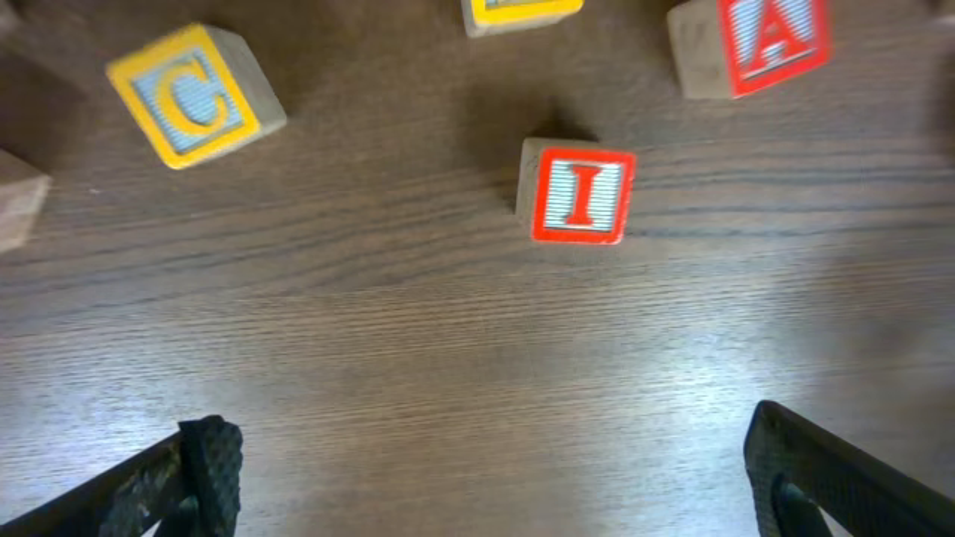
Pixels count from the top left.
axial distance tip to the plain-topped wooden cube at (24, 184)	7.9 centimetres.
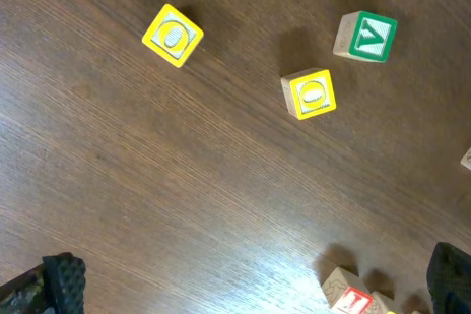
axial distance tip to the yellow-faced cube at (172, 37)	16.0 centimetres.
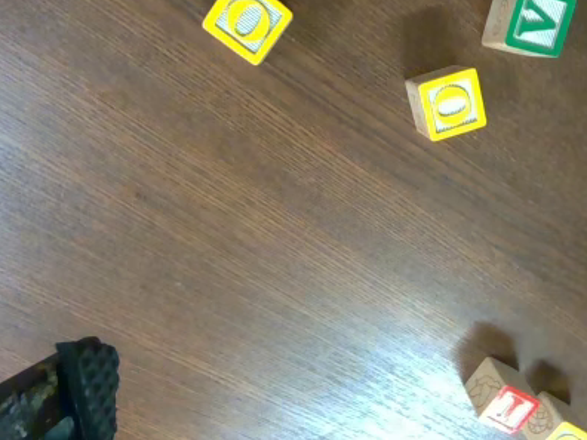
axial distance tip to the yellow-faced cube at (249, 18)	16.0 centimetres.
